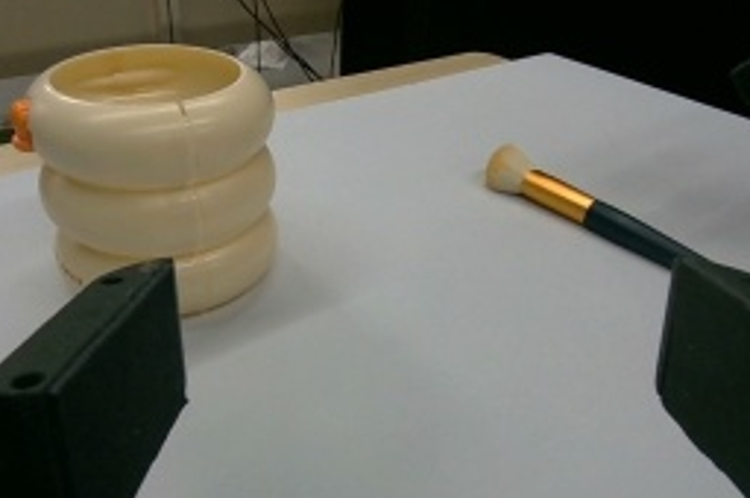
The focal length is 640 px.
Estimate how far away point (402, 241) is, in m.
0.349
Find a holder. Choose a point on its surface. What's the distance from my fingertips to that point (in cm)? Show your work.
Where the fingertips would meet: pixel (429, 284), depth ≈ 11.2 cm
Holder: pixel (153, 168), depth ≈ 23.5 cm
Ahead = object depth - fingertip depth = 23.5 - 11.2 = 12.3 cm
Right of the fingertips ≈ -9.0 cm
Down from the fingertips ≈ -3.6 cm
Straight-line distance = √(ahead² + right² + down²) = √(12.3² + (-9.0)² + (-3.6)²) = 15.7 cm
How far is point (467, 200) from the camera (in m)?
0.391
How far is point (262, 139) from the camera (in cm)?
26.8
